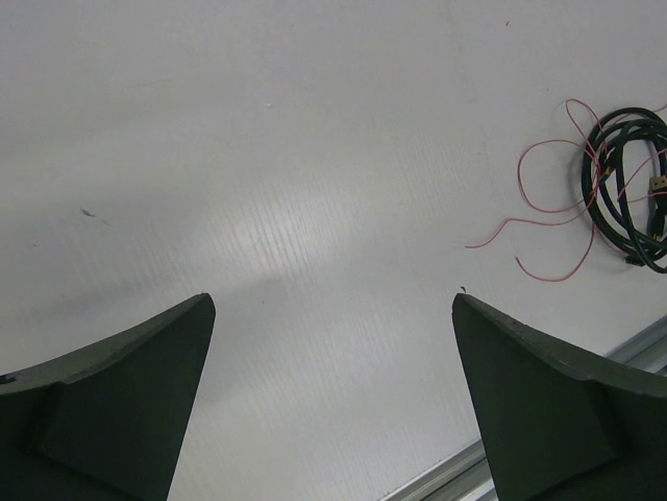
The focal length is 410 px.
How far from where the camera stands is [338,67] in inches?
11.54

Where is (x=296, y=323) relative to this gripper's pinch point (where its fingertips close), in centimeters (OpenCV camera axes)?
(-1.6, 2.5, 14.0)

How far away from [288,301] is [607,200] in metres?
0.31

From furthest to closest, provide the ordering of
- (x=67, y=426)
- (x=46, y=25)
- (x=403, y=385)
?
(x=403, y=385) → (x=46, y=25) → (x=67, y=426)

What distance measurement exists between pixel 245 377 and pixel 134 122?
18.1cm

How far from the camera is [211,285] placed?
0.27 m

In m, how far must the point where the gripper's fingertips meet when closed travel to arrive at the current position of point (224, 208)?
0.15

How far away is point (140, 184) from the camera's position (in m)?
0.26

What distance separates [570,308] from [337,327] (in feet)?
0.78

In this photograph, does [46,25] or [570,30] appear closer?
[46,25]

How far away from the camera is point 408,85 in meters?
0.31

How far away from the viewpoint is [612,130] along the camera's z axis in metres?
0.37

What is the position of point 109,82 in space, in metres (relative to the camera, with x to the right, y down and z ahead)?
(-0.130, -0.113, 0.249)

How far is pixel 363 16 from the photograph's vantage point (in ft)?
0.98

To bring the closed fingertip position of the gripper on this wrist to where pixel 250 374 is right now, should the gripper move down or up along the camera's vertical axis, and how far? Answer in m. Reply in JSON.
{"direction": "down", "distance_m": 0.059}

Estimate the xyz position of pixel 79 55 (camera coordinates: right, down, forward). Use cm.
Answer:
(-14.5, -12.7, 24.4)

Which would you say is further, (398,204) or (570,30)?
(570,30)

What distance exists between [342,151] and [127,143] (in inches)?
5.65

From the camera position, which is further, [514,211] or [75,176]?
[514,211]

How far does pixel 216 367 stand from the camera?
27.4cm

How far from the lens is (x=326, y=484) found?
0.30m

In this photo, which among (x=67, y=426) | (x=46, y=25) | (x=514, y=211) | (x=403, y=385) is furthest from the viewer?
(x=514, y=211)

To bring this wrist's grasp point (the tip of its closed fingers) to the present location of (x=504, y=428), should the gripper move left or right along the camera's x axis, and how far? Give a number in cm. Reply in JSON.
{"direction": "right", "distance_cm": 5.0}

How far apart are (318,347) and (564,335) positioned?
0.24 m

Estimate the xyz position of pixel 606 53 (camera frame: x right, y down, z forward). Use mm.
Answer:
(280, -206, 376)

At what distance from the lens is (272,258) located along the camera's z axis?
28.3 cm

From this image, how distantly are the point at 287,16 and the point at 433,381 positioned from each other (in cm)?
29.8
